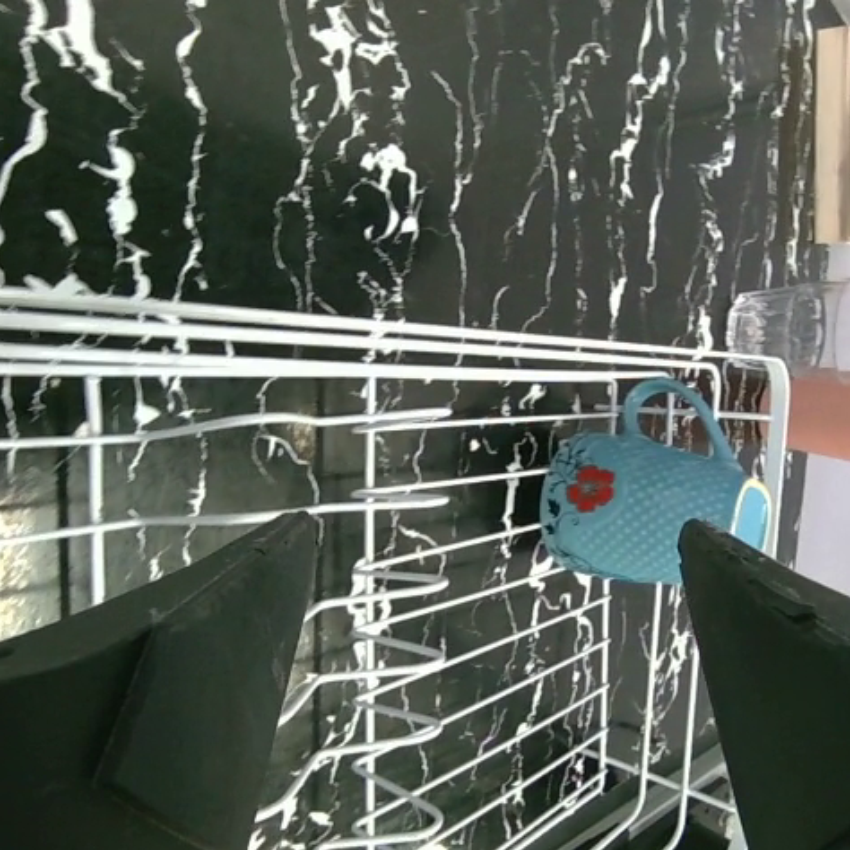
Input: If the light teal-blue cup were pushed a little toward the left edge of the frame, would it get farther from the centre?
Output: No.
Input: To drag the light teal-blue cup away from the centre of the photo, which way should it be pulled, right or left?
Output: Right.
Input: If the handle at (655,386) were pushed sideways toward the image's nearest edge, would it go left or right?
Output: Right.
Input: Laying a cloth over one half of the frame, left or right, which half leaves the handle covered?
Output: Right.
